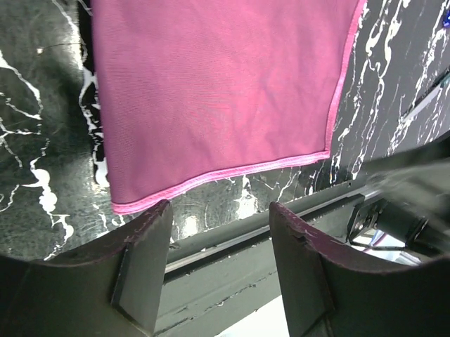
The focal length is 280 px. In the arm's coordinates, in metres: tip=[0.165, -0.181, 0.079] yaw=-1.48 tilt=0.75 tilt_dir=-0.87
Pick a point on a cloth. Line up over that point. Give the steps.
Cloth: pixel (218, 89)
Where the gripper would land: (175, 170)
Offset right in the picture ≈ 0.045 m
Offset up in the picture ≈ 0.047 m
Picture right, in the arm's axes = (cos(yaw), sin(yaw)) = (cos(-1.48), sin(-1.48)) = (0.091, -0.996)
Picture up, in the arm's axes = (-sin(yaw), cos(yaw)) = (0.996, 0.091)
Move = offset right * picture right + offset up * picture up = 0.045 * (0.091, -0.996) + 0.047 * (0.996, 0.091) = (0.051, -0.041) m
New position = tip + move = (0.165, -0.181) + (0.051, -0.041) = (0.216, -0.222) m
Length of the move = sqrt(0.051^2 + (-0.041)^2) = 0.065 m
Already lined up (within 0.02 m)? 0.065 >= 0.02, so no
